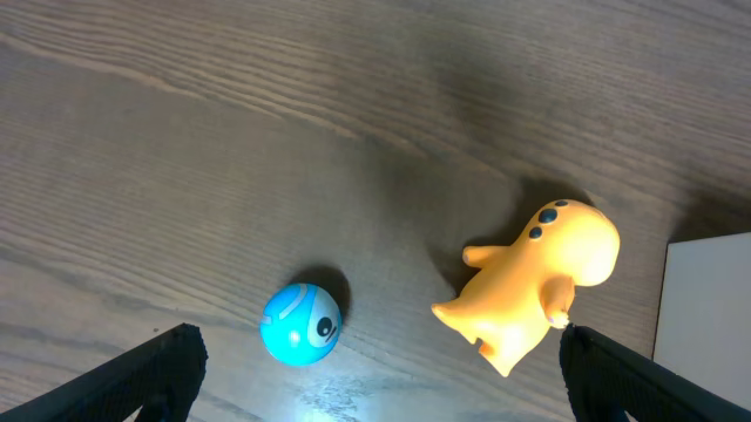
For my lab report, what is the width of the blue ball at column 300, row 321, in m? 0.056 m
